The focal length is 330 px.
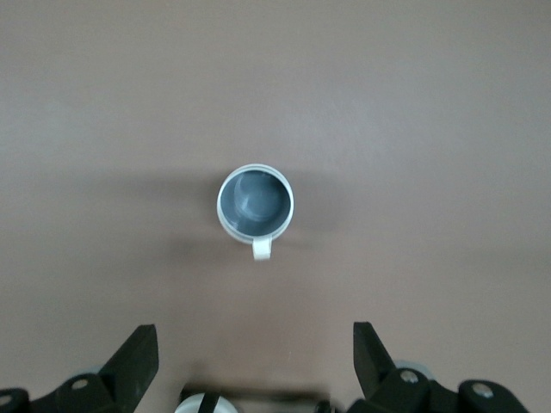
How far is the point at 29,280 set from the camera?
46.9 cm

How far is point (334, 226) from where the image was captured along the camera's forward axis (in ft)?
1.471

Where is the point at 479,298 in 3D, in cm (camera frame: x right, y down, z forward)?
(28.0, 12.6, 45.9)

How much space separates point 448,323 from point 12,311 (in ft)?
2.051

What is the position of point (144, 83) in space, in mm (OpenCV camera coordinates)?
(-171, -159, 424)

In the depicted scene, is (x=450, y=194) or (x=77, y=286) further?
(x=77, y=286)

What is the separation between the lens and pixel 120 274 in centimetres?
46.5

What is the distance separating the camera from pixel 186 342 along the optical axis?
18.87 inches

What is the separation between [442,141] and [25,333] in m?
0.642

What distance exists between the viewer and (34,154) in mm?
441

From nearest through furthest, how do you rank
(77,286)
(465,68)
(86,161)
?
(465,68)
(86,161)
(77,286)

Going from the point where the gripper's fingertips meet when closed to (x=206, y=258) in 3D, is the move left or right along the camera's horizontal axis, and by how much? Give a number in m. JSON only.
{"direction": "left", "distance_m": 0.088}

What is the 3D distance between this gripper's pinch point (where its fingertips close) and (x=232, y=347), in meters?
0.350

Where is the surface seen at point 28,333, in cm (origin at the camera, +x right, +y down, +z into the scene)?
(-36.4, 18.4, 48.2)

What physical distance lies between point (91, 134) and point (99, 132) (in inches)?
0.44

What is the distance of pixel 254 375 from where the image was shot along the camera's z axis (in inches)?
19.08

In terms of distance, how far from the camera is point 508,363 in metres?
0.473

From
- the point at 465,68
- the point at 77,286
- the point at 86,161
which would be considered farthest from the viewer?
the point at 77,286

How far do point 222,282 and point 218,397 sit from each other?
0.526 ft

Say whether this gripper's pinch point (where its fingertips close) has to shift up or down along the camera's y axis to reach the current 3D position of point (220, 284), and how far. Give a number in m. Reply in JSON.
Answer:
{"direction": "down", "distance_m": 0.047}

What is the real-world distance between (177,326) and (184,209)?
17.1 centimetres

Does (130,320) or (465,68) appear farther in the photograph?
(130,320)

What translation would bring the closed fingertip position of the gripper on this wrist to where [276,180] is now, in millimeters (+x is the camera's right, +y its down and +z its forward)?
(10, -95, 264)

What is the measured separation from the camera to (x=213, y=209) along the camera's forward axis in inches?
17.64

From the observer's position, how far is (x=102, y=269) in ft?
1.524

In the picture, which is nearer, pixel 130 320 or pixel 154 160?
pixel 154 160

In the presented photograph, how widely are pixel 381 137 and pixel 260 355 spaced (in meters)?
0.348
